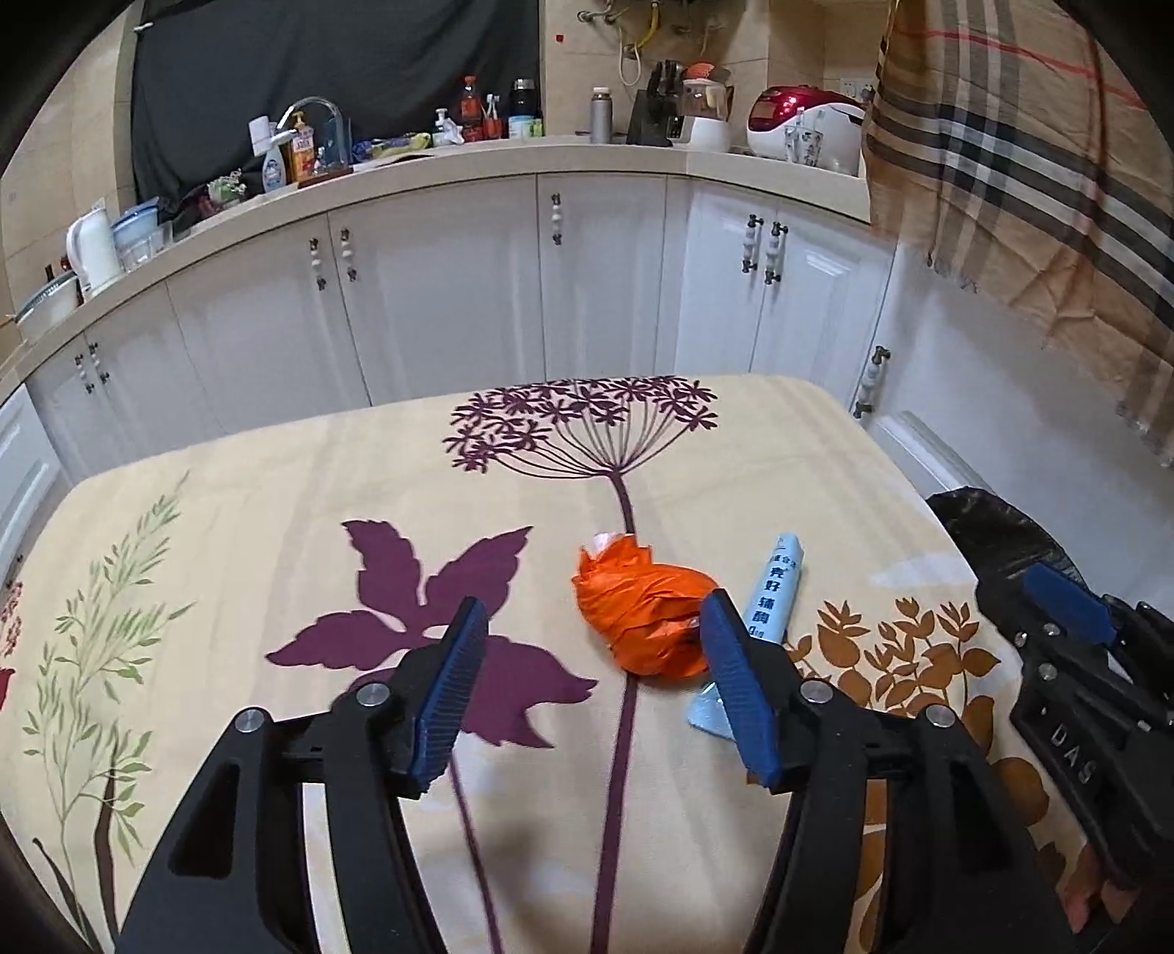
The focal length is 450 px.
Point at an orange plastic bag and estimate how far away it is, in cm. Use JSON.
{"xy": [642, 604], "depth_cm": 13.4}
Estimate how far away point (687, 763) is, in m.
0.127
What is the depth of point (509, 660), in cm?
15.6
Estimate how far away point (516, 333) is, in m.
0.987
